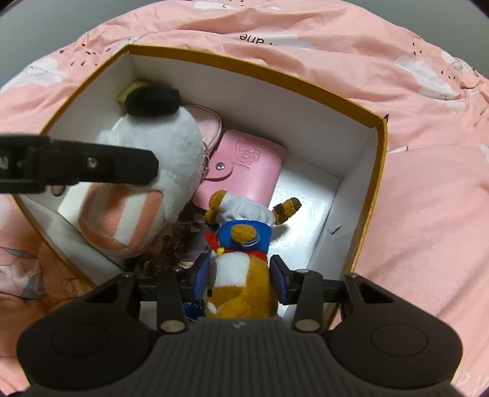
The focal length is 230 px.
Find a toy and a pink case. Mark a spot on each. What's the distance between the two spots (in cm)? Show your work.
Toy: at (248, 272), depth ≈ 11.8 cm
Pink case: at (245, 164), depth ≈ 24.8 cm
Offset in the image plane ≈ 8.0 cm
Depth offset = 24.8 - 11.8 = 13.0 cm
Distance = √(offset in the image plane² + depth offset²) = √(8.0² + 13.0²) = 15.3 cm
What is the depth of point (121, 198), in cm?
11.3
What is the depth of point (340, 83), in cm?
29.1
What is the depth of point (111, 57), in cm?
19.6
